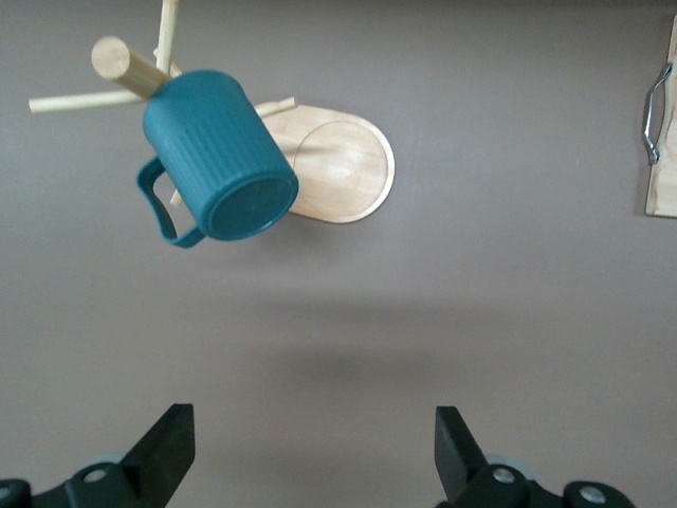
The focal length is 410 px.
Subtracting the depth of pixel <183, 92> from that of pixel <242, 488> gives thirty centimetres.
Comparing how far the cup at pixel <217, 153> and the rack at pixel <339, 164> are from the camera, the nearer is the cup.
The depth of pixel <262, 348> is fifty-five centimetres.
